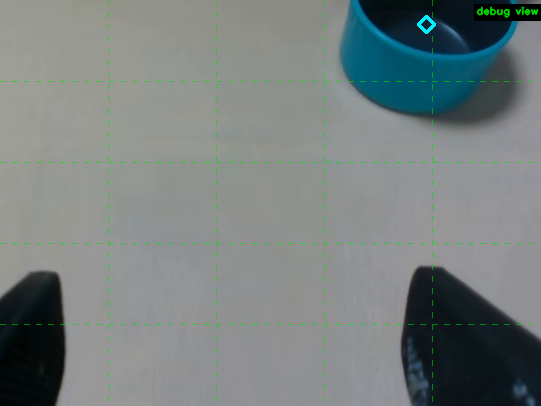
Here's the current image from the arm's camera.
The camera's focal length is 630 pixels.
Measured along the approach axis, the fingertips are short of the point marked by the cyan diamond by thirty-nine centimetres.
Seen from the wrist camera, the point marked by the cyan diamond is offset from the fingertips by seventeen centimetres right.
